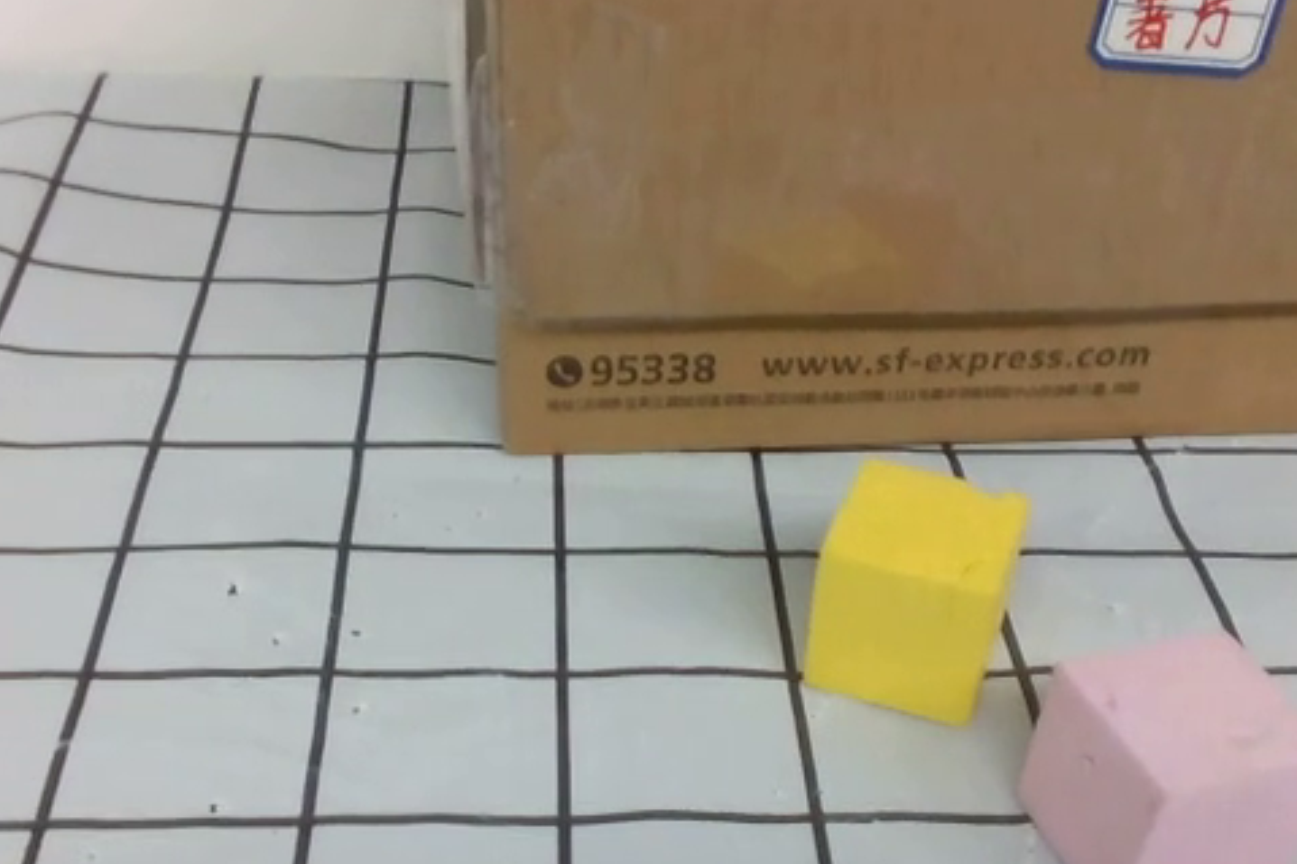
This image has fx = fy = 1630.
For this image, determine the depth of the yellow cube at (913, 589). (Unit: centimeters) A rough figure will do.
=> 31 centimeters
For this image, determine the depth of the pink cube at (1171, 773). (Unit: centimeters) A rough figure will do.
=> 27 centimeters
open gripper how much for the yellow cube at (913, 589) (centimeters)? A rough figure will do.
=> 4 centimeters
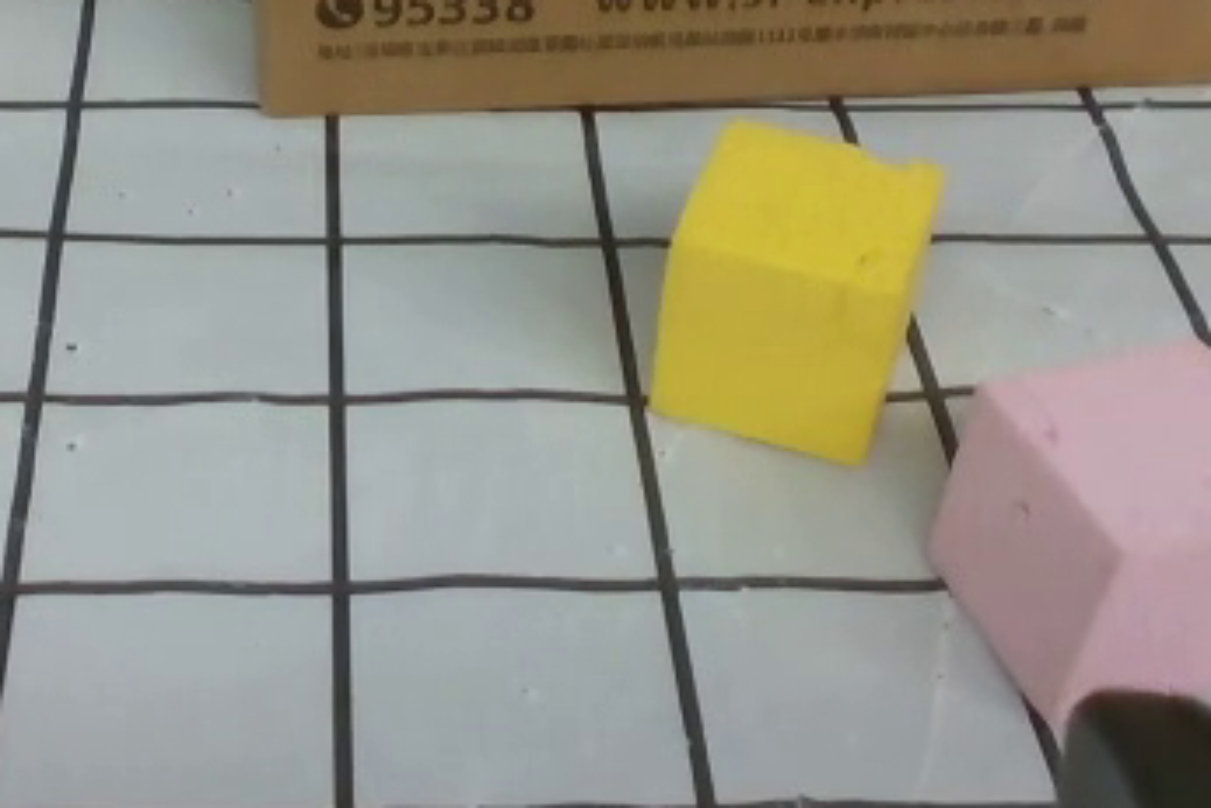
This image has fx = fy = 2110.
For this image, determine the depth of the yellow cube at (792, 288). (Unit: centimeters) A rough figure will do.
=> 31 centimeters
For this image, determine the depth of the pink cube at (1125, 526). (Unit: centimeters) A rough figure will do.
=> 27 centimeters
